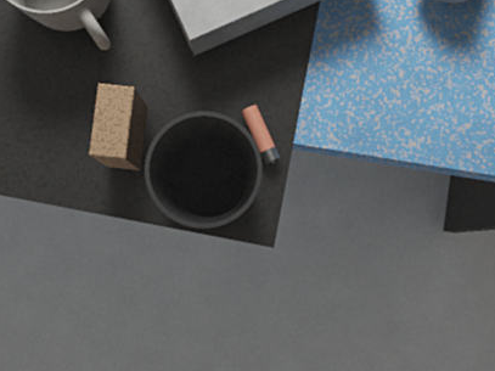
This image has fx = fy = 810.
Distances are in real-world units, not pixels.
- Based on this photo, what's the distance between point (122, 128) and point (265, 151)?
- 5.3 inches
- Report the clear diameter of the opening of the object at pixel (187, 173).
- 3.2 inches
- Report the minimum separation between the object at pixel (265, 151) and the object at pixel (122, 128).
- 3.2 inches
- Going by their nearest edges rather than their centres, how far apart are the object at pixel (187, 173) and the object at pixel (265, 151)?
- 0.5 inches
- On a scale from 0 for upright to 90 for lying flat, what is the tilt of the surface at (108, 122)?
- 90°
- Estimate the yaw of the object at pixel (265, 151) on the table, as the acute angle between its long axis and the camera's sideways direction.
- 66°
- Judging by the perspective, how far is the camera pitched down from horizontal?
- 85°
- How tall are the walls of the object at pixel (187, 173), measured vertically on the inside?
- 3.4 inches
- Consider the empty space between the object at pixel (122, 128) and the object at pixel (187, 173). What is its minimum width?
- 0.7 inches
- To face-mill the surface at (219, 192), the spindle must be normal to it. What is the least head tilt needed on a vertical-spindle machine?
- 0°
